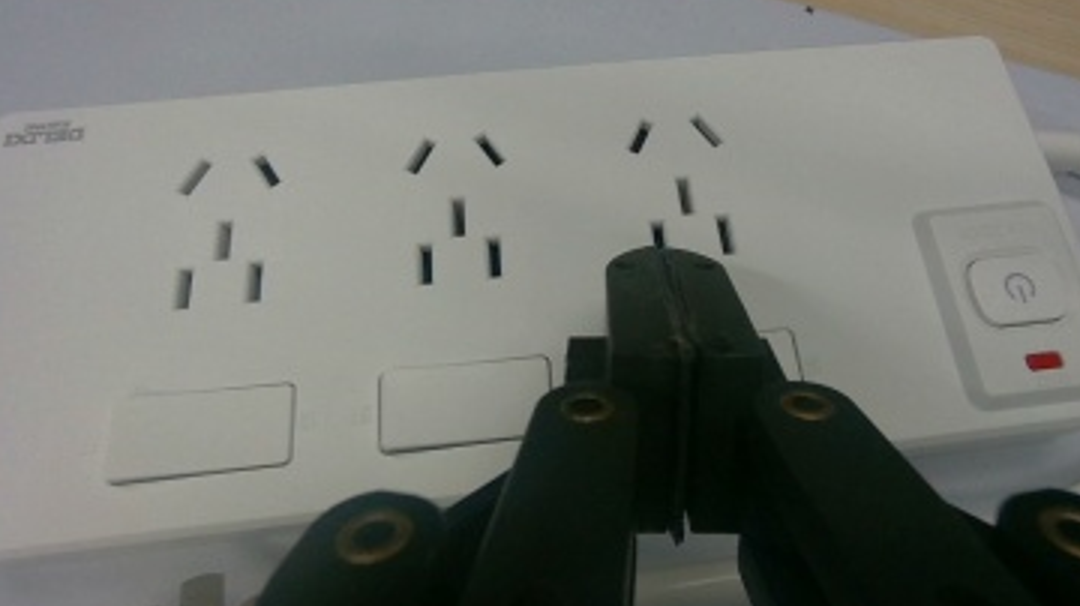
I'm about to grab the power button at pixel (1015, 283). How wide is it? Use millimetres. Somewhere near 17 millimetres.
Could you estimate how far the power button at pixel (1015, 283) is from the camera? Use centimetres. 12.0 centimetres, roughly.
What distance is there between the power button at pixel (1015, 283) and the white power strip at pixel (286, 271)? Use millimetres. The distance is about 135 millimetres.
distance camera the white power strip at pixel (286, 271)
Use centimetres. Roughly 12.0 centimetres.
